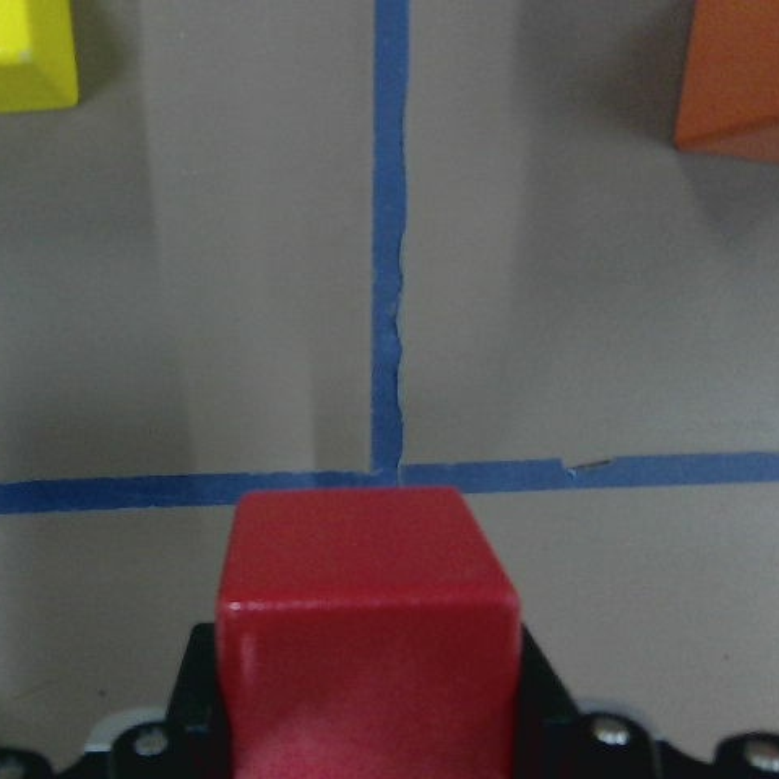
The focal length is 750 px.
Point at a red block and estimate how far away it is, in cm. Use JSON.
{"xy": [369, 628], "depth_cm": 12.3}
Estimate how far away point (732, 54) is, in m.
0.19
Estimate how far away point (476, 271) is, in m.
0.22
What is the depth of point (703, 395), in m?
0.23
